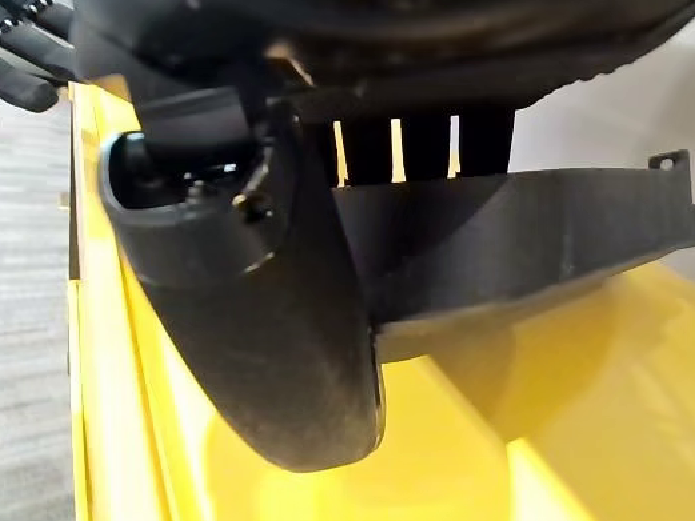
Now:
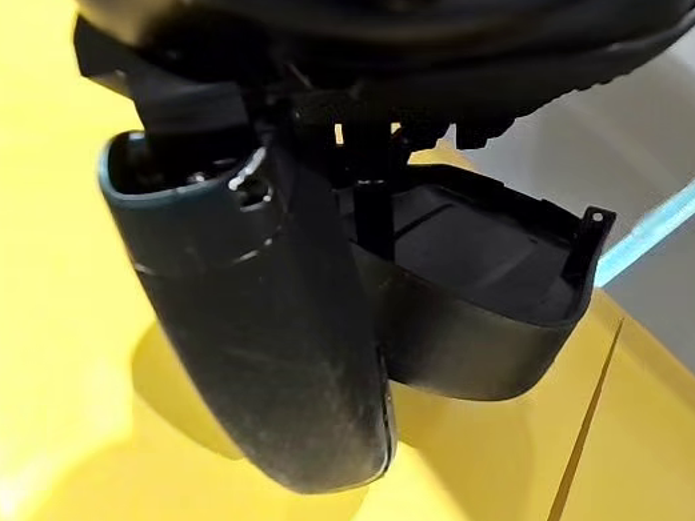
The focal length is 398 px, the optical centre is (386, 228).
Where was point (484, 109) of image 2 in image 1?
on the gripper
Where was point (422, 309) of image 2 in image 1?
moved
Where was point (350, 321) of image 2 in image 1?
on the gripper
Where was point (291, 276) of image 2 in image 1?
on the gripper
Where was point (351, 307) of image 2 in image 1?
on the gripper
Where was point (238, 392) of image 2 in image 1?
on the gripper
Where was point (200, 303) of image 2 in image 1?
on the gripper
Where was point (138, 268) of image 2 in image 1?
on the gripper
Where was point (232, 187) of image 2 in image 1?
moved
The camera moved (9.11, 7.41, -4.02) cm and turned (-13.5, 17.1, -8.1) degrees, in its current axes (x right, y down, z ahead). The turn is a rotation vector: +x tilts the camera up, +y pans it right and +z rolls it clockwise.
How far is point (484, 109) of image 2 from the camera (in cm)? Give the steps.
Same point in image 1: it moves with the camera, so can't triangulate
Depth by eye ≈ 6.7 cm
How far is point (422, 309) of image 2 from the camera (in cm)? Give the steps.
Same point in image 1: it moved, so can't triangulate
Depth by eye ≈ 10.4 cm
